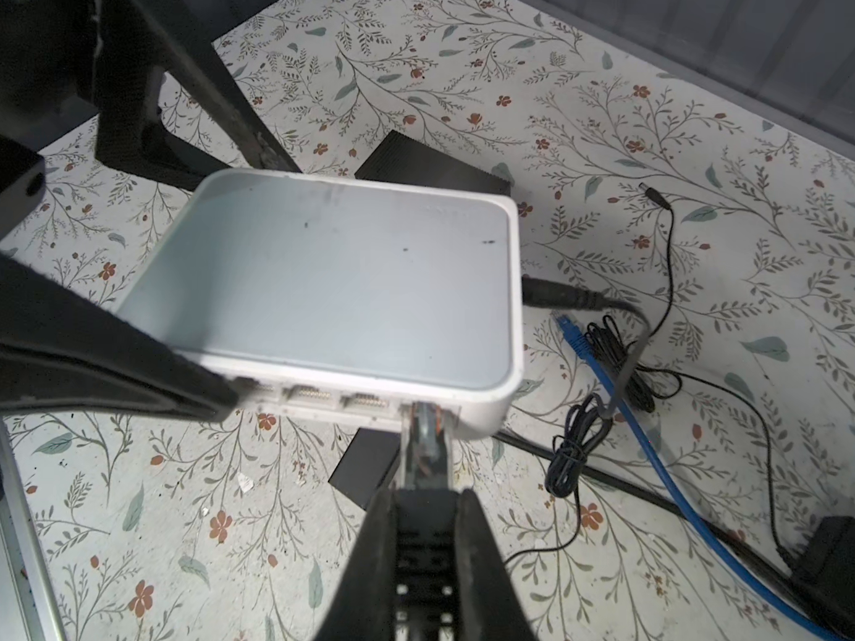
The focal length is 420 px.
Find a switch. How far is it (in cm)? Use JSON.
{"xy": [330, 286], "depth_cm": 11.1}
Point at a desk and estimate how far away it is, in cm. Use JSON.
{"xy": [755, 236], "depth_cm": 35.9}
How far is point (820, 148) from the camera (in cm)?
39.0
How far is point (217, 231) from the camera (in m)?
0.122
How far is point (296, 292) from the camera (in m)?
0.109
